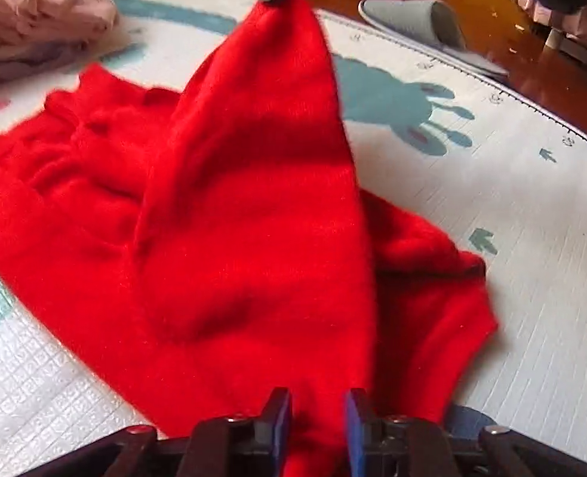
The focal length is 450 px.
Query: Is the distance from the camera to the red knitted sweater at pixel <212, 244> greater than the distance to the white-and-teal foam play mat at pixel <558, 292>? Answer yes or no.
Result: No.
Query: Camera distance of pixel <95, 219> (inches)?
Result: It's 10 in away.
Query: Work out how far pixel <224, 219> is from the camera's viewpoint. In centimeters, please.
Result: I'd estimate 22 cm.
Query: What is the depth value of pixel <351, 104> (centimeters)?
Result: Estimated at 41 cm.
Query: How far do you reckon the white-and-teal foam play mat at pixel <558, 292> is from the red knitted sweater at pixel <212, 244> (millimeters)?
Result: About 227 mm apart.
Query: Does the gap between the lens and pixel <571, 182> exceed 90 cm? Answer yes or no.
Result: No.
